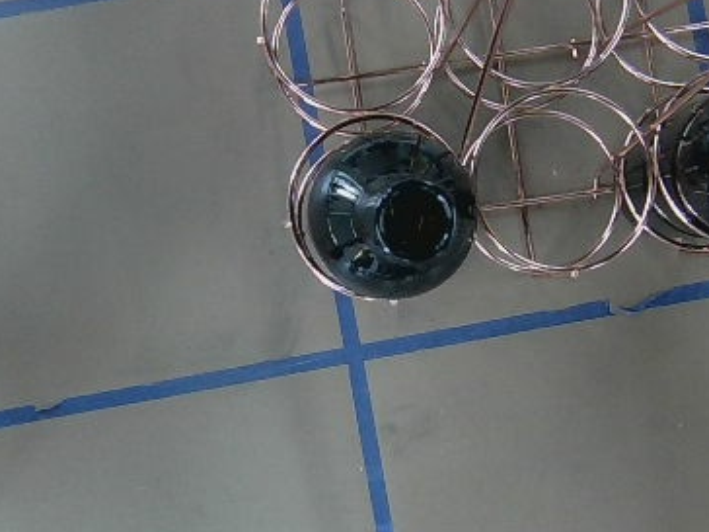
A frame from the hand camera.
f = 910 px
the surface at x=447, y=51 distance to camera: 52 cm
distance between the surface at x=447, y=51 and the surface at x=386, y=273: 20 cm
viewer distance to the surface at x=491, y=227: 54 cm
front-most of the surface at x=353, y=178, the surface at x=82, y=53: the surface at x=353, y=178
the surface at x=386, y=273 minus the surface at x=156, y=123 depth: -17 cm
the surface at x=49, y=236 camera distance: 54 cm
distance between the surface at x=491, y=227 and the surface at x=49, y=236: 26 cm
